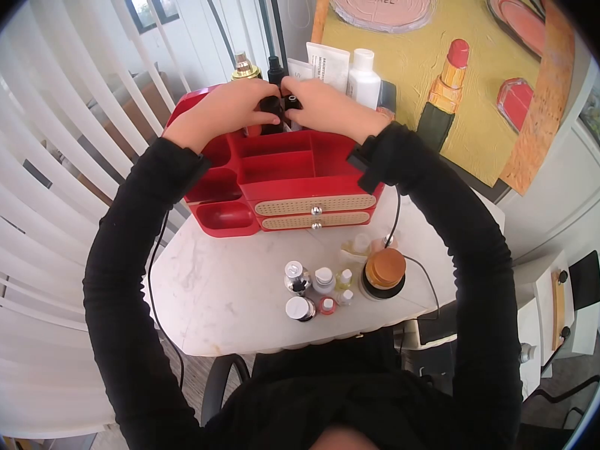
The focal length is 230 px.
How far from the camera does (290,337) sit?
1.274 ft

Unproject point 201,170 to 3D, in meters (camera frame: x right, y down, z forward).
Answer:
(-0.120, -0.069, 0.258)

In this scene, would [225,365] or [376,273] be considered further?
[225,365]

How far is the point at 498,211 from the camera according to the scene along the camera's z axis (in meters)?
0.458

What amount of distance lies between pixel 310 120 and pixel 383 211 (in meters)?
0.266

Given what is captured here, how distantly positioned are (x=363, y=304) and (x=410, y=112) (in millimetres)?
667

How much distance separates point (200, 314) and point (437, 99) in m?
0.928

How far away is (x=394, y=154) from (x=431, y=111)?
62.6cm

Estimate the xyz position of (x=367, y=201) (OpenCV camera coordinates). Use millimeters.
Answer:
(111, -40, 364)

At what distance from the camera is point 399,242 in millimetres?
450

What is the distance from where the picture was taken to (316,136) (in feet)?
1.127

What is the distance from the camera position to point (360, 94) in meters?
0.283

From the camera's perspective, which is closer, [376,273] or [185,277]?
[376,273]

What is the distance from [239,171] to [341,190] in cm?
15.8

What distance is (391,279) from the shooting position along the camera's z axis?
320mm

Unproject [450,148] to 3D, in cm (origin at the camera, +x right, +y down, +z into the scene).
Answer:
(53.5, -27.5, 65.2)

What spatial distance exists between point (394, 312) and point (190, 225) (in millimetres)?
485

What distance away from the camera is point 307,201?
1.191 ft

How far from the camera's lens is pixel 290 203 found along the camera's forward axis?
36.7cm

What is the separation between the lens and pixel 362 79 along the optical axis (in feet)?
0.884
